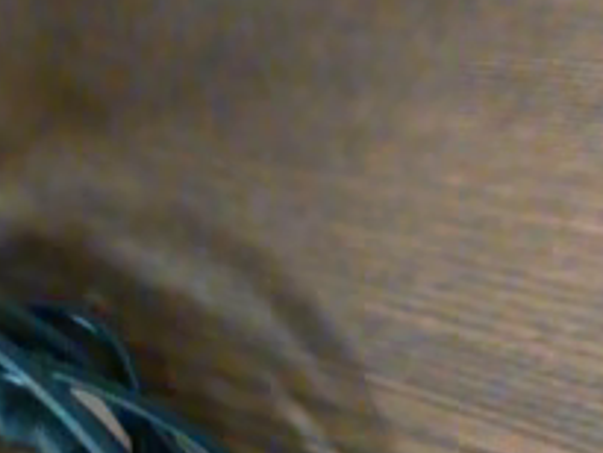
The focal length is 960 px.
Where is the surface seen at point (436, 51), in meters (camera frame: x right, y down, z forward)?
(0.020, -0.028, 0.166)

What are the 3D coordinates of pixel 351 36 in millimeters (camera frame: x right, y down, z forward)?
(7, -32, 170)

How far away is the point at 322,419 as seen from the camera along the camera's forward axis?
159 millimetres

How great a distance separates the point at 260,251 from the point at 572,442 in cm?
5.6

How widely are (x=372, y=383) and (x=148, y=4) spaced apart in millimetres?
82

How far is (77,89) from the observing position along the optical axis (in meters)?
0.183

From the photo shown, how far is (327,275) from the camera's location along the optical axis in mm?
163

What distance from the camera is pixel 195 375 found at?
16.6cm

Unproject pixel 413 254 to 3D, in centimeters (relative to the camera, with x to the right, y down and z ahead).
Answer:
(1.7, 0.5, 16.0)

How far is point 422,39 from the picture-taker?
0.167 m

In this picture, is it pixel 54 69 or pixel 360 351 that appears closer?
pixel 360 351

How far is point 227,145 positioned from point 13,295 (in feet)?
0.166

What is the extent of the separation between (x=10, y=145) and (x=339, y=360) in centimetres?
7.8

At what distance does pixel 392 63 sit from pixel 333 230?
0.029m

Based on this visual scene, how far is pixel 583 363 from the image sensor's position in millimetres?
151

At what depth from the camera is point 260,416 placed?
16.2 cm

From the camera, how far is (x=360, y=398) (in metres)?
0.159

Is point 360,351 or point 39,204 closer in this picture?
point 360,351

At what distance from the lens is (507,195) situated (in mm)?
158
